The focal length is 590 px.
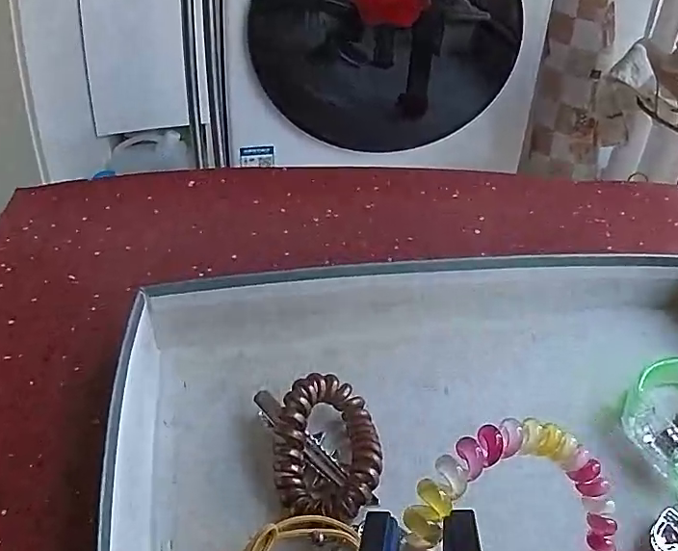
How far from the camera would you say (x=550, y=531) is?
0.187 m

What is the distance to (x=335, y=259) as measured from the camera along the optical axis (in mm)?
326

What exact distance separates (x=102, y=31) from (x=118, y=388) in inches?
38.57

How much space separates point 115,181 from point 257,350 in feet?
0.693

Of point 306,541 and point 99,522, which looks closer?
point 99,522

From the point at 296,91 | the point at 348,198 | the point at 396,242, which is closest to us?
the point at 396,242

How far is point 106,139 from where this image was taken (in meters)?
1.122

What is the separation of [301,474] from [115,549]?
2.73 inches

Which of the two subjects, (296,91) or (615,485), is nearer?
(615,485)

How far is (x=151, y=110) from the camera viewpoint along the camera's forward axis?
3.550 ft

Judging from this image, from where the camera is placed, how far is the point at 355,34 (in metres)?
1.009

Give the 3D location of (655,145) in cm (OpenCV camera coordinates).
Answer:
(65.8, -30.1, 112.4)

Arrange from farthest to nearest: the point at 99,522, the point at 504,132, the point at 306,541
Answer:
the point at 504,132 → the point at 306,541 → the point at 99,522

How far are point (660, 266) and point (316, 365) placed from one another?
182 millimetres

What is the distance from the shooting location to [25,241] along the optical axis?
1.133 ft

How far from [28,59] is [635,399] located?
2.735 ft

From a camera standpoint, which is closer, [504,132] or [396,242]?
[396,242]

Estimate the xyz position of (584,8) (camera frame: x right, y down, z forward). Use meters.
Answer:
(0.470, -0.566, 1.055)

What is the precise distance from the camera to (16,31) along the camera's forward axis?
67.5 cm

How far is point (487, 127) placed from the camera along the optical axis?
3.804ft

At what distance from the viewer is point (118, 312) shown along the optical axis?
291 millimetres

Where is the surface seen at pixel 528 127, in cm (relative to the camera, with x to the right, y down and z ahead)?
(39.3, -32.7, 120.6)

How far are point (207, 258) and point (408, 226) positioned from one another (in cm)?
11.8
